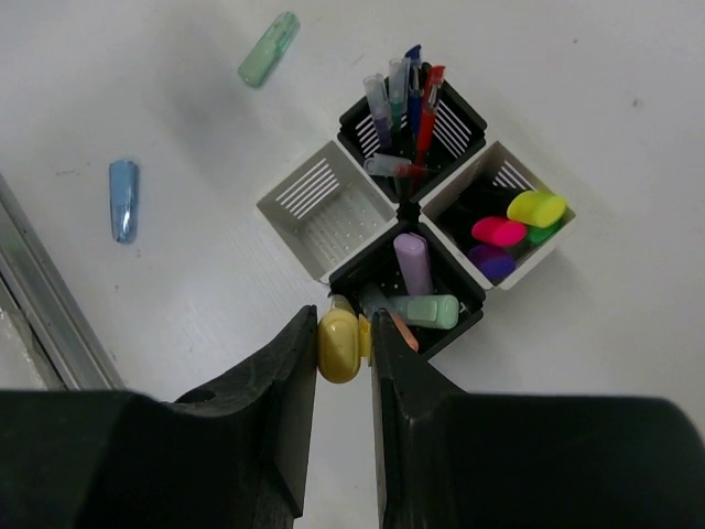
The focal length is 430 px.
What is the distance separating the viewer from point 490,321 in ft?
1.27

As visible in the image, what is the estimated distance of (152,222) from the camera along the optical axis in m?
0.44

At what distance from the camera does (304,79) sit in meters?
0.44

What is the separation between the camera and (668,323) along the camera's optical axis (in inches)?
14.49

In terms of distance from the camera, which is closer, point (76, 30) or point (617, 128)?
point (617, 128)

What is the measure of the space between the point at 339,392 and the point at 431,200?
0.782ft

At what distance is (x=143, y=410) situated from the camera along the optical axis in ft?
0.11

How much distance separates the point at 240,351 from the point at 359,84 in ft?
0.94

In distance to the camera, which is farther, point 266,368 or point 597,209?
point 597,209

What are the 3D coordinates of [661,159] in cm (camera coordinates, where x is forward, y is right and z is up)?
(38.5, 26.9, 9.2)

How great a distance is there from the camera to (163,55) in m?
0.46

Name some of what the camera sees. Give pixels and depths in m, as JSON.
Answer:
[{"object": "black cup", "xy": [455, 280], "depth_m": 0.301}, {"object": "white cup", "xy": [328, 211], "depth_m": 0.415}, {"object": "yellow marker", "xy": [339, 345], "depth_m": 0.106}]

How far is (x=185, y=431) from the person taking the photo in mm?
32

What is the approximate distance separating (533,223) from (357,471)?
0.28m

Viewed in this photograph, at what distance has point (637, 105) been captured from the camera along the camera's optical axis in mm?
393

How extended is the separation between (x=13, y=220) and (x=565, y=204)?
0.54m

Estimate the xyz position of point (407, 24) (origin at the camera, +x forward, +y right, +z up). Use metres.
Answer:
(0.431, 0.045, 0.238)
